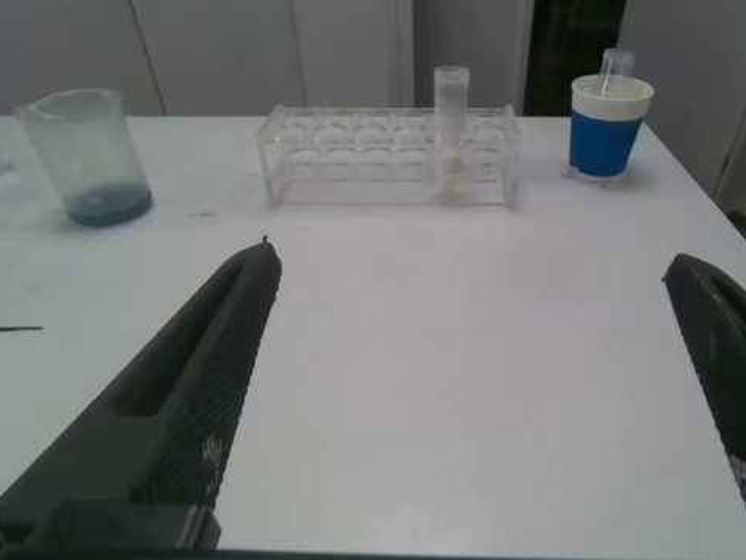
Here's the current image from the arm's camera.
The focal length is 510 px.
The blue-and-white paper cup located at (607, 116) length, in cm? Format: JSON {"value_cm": 9.7}
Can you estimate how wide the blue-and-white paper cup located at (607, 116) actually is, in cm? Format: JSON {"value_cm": 6.3}
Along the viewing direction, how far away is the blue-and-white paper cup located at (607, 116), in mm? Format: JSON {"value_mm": 482}
